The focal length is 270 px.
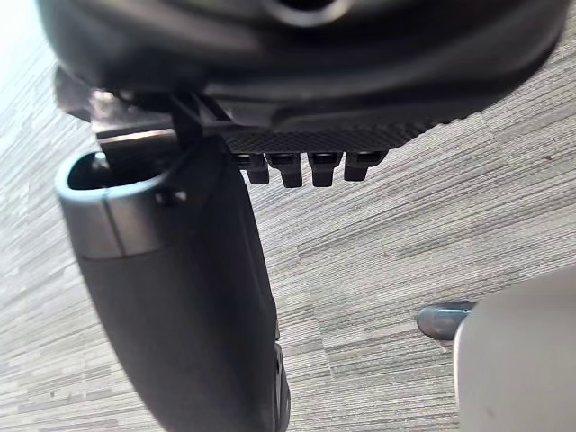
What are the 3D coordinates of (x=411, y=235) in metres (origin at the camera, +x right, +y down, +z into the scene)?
(0.250, 0.032, 0.576)

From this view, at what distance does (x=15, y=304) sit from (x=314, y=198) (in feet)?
5.30

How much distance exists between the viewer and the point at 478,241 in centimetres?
52.4

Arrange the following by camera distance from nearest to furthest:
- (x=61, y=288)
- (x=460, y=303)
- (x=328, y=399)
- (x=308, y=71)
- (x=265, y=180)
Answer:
1. (x=308, y=71)
2. (x=265, y=180)
3. (x=460, y=303)
4. (x=328, y=399)
5. (x=61, y=288)

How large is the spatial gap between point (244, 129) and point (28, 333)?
5.663 ft

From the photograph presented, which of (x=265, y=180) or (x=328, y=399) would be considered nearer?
(x=265, y=180)

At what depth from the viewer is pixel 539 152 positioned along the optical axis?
50.3cm

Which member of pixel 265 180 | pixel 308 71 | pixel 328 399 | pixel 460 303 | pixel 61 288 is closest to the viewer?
pixel 308 71

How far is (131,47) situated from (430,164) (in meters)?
0.63

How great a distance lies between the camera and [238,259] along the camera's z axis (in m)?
0.06

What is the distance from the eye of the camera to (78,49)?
0.04 meters

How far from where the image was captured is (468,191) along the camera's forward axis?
543 millimetres

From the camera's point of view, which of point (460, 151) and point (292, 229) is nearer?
point (460, 151)

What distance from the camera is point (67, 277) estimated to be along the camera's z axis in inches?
45.10

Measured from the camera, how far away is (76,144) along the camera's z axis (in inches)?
52.13

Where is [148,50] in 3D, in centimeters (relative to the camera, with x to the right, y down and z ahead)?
(-2.2, -2.6, 4.2)

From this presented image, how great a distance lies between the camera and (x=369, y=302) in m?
0.60

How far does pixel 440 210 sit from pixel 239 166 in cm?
55.7

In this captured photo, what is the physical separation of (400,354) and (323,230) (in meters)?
0.31

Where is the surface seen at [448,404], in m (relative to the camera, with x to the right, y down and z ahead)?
(0.293, 0.350, 0.512)

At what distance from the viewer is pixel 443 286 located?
54.0cm

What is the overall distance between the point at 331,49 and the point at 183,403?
0.241ft
